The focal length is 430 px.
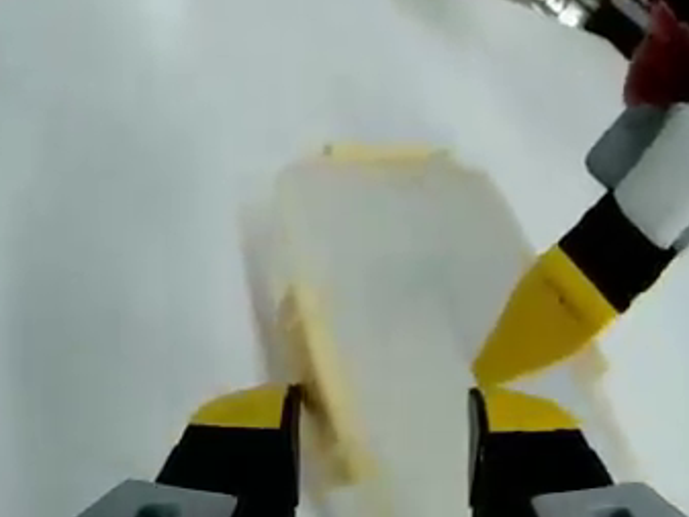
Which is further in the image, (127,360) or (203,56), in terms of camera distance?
(203,56)

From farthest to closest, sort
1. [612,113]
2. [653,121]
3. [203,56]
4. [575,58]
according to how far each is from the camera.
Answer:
[575,58], [612,113], [203,56], [653,121]

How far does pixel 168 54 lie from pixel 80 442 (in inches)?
10.25

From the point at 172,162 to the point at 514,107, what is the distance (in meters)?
0.336

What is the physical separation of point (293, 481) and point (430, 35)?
466mm

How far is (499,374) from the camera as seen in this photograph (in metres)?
0.124

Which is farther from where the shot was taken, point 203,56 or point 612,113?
point 612,113

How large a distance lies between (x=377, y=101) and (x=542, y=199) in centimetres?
15.7

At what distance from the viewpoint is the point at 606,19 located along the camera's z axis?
3.429 metres

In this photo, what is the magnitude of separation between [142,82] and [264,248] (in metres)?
0.149

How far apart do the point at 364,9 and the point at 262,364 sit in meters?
0.392

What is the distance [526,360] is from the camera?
11.8cm

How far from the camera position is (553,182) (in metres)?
0.346

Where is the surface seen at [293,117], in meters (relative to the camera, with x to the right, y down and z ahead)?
(-0.035, -0.094, 0.279)

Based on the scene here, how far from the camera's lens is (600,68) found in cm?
63.7

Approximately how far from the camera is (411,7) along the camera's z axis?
1.525ft

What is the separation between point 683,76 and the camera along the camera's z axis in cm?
10.3

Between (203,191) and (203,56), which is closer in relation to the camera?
(203,191)

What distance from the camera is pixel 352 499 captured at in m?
0.166

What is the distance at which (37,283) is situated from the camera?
166mm

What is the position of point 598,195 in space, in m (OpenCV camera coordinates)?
(0.244, -0.056, 0.365)

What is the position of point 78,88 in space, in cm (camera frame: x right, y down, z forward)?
(-17.8, -10.3, 23.0)

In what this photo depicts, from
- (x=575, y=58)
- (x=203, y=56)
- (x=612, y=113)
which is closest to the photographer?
(x=203, y=56)
